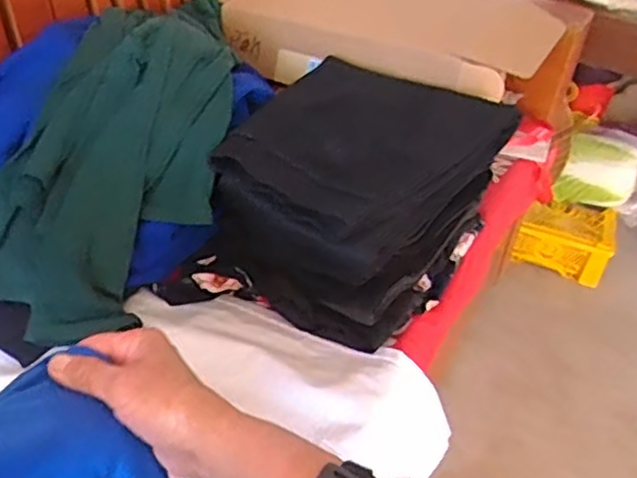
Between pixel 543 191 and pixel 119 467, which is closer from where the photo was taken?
pixel 119 467

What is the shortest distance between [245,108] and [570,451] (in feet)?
2.439

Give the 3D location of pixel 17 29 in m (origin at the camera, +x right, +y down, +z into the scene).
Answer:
(-0.336, -0.234, 0.760)

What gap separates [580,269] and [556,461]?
0.463 m

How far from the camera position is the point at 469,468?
1063 millimetres

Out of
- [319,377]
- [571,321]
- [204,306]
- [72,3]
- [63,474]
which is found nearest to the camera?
[63,474]

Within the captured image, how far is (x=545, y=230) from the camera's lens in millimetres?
1438

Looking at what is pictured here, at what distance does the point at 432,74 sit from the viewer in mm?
895

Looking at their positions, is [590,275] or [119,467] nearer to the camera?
[119,467]

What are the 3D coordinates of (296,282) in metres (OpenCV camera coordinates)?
(-0.023, 0.045, 0.708)

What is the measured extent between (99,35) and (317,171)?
10.82 inches

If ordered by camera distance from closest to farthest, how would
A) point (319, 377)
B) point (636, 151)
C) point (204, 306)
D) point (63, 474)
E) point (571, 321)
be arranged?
point (63, 474) < point (319, 377) < point (204, 306) < point (571, 321) < point (636, 151)

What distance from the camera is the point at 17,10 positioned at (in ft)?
2.484

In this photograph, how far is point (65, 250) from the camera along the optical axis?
25.69 inches

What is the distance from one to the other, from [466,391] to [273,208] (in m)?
0.569

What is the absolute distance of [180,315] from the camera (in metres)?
0.705

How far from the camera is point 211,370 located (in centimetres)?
63.6

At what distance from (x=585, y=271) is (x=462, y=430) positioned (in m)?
0.500

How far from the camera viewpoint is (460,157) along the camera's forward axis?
762 millimetres

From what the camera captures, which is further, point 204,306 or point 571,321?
point 571,321

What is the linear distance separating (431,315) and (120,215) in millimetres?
339

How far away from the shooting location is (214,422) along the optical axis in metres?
0.400

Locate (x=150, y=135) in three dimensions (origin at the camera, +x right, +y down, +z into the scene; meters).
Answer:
(-0.162, -0.100, 0.660)
